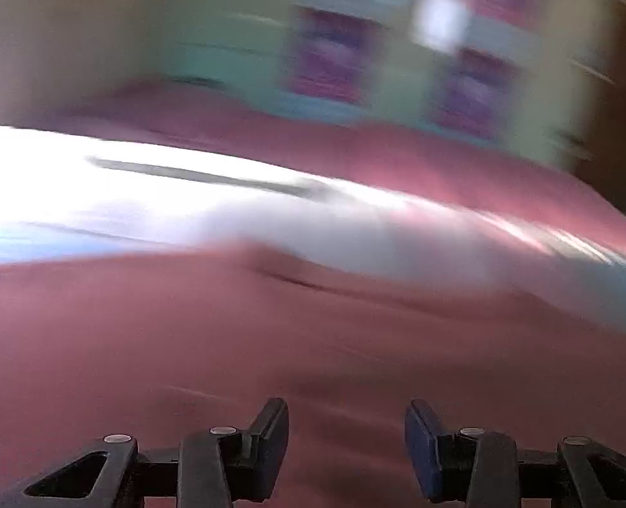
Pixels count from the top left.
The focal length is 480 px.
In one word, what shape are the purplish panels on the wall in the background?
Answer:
Rectangular
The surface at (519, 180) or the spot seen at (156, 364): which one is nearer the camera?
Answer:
The spot seen at (156, 364).
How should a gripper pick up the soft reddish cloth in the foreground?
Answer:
Pinch a raised fold gently and lift slowly so the cloth doesn't snag or stretch.
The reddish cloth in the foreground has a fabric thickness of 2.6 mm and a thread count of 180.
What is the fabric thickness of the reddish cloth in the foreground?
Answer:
2.6 mm
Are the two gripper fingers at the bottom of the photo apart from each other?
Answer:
Yes, they're apart.
